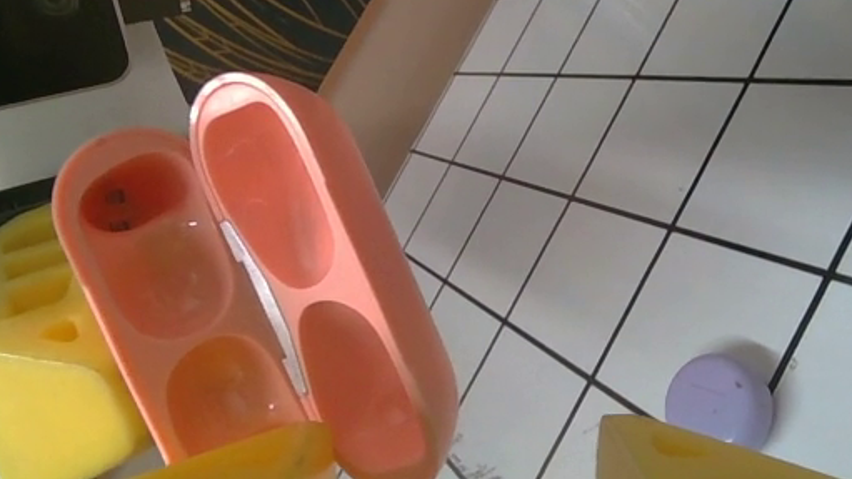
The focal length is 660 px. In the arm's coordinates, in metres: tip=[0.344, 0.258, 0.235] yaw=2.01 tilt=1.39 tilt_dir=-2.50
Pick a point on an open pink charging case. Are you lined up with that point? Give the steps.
Open pink charging case: pixel (252, 286)
Where the gripper would land if lowered vertically: (465, 452)
Offset right in the image ≈ -0.010 m
Offset up in the image ≈ 0.018 m
Image right, in the arm's axes = (cos(yaw), sin(yaw)) = (cos(2.01), sin(2.01)) = (-0.425, 0.905)
Image up, in the arm's axes = (-sin(yaw), cos(yaw)) = (-0.905, -0.425)
Move = offset right · image right + offset up · image up = -0.010 · (-0.425, 0.905) + 0.018 · (-0.905, -0.425) = (-0.012, -0.017) m
Goal = tip + move = (0.344, 0.258) + (-0.012, -0.017) = (0.332, 0.241) m
Length of the move = √((-0.012)² + (-0.017)²) = 0.021 m
Lined up (within 0.02 m)? 0.021 ≥ 0.02, so no
